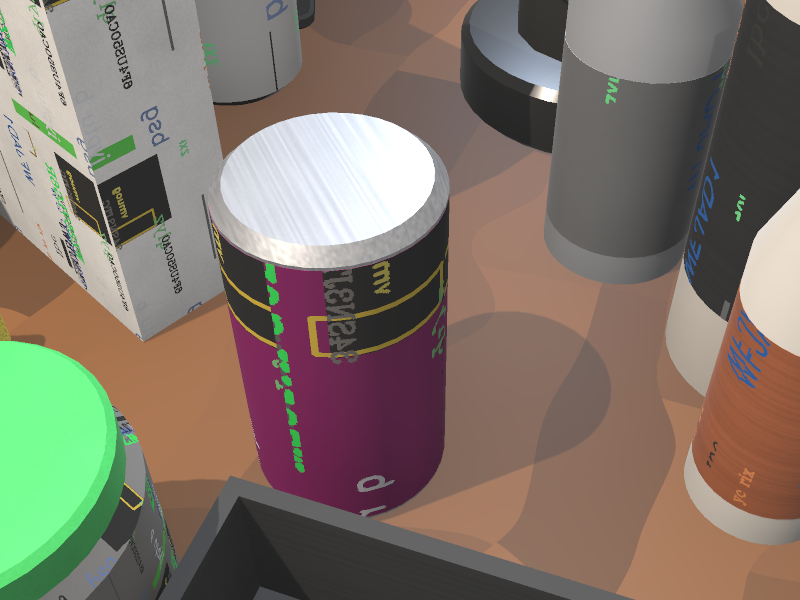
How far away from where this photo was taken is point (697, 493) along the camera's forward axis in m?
0.33

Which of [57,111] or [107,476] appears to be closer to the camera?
[107,476]

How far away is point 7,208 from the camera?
0.44 metres

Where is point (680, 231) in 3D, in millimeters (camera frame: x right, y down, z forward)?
(113, -28, 403)

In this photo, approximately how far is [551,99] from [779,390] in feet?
0.70

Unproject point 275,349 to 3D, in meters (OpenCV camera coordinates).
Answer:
(-0.035, 0.014, 0.277)

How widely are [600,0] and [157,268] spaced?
7.39 inches

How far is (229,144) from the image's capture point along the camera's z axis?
48.7 cm

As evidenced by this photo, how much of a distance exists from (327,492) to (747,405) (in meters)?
0.13

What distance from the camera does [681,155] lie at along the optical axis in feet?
1.21

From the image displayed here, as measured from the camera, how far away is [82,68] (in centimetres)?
31.1

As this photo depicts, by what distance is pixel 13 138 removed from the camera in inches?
14.90

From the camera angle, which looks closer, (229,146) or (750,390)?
(750,390)

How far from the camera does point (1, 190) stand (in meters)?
0.43

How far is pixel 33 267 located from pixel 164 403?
102 millimetres

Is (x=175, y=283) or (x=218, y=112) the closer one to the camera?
(x=175, y=283)

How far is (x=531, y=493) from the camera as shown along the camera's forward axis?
34.1 cm
